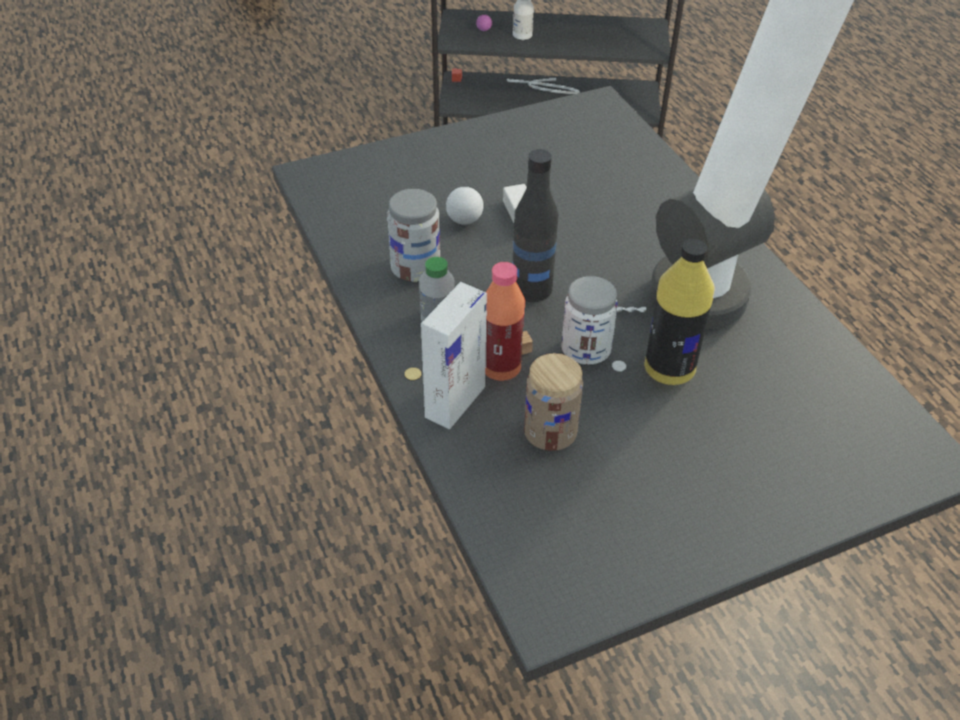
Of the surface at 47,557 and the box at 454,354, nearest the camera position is the box at 454,354.
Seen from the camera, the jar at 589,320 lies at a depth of 4 ft.
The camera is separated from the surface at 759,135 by 4 ft.
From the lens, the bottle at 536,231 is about 5 ft away.
